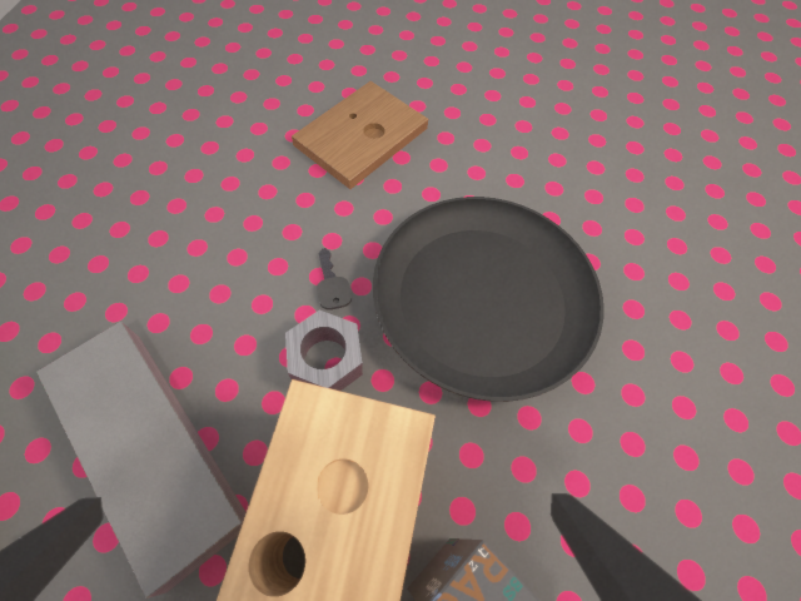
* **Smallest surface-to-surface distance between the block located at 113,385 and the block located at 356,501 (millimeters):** 12
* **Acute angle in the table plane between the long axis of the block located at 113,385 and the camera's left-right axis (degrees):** 50
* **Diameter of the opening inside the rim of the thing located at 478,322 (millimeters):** 128
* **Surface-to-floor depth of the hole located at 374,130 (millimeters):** 5
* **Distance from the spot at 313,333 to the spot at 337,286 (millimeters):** 39
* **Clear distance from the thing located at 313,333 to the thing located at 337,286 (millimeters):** 10
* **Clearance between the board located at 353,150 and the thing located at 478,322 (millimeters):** 52
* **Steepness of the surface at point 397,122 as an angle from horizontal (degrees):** 0
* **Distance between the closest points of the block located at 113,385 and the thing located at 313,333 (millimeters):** 54
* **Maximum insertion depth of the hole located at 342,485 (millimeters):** 4
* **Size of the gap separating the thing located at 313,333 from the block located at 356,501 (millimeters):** 12
